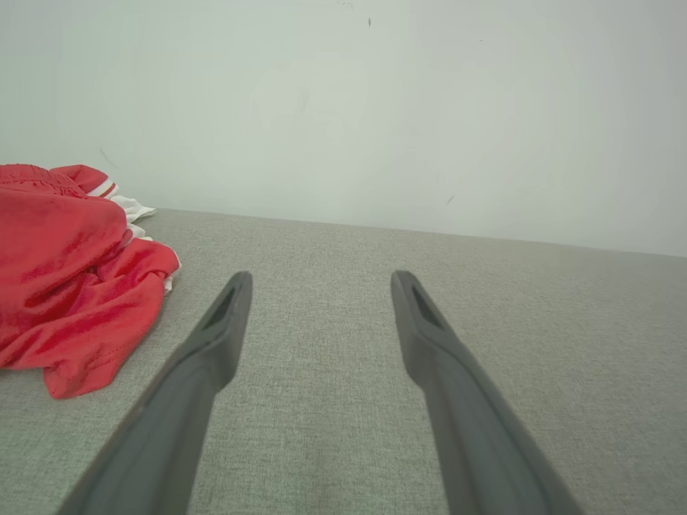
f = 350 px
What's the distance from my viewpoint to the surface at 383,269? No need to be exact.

The camera is 36 cm from the surface at 383,269.

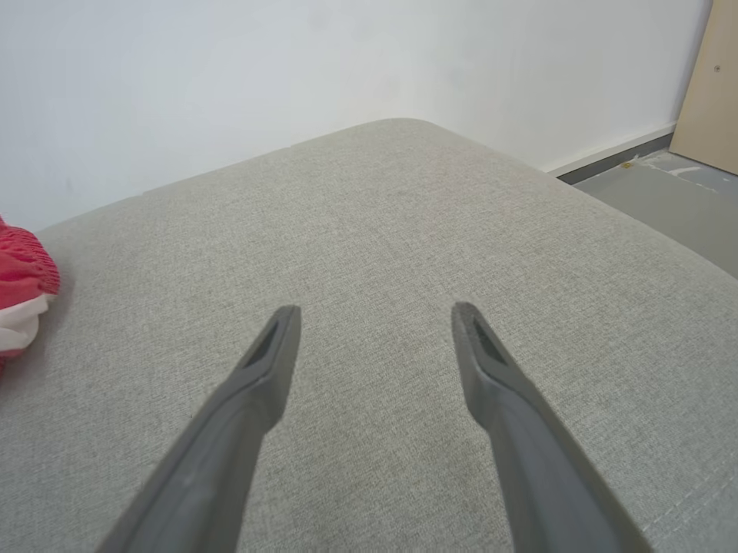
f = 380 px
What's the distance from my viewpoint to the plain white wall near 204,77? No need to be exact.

The camera is 55 cm from the plain white wall near 204,77.

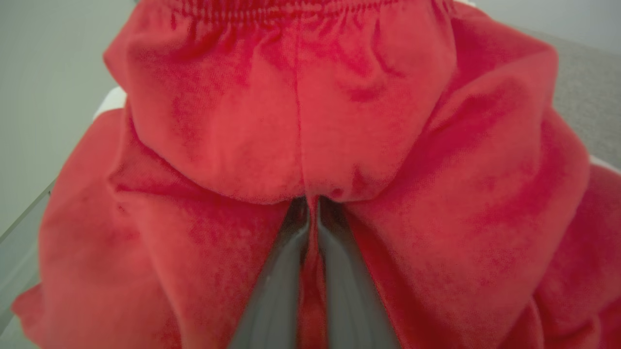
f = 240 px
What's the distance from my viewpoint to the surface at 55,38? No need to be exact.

The camera is 44 cm from the surface at 55,38.

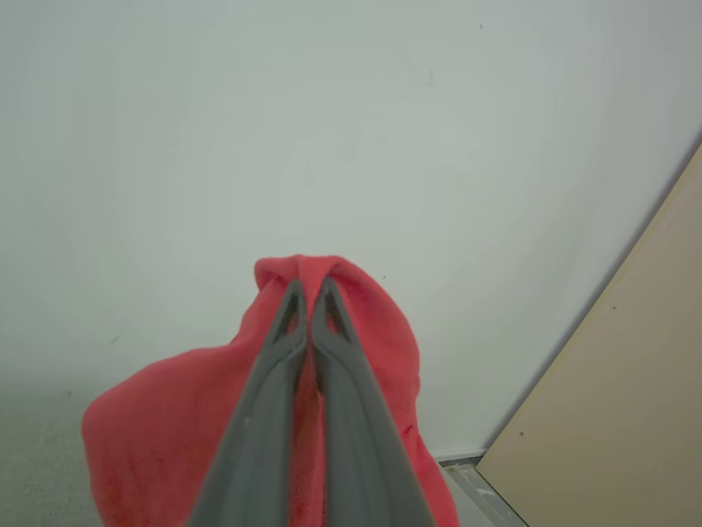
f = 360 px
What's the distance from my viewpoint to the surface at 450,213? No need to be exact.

The camera is 68 cm from the surface at 450,213.

